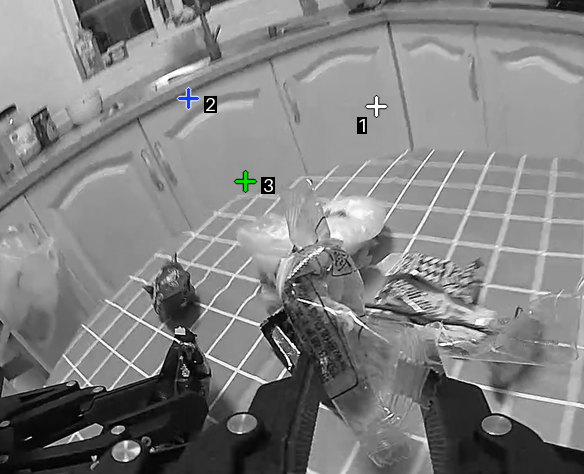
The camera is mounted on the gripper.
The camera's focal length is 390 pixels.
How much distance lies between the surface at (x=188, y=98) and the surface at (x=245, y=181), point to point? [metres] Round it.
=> 0.3 m
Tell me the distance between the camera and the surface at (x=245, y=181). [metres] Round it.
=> 1.2 m
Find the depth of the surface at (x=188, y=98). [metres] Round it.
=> 1.1 m
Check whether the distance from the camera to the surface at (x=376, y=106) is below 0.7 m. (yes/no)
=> No
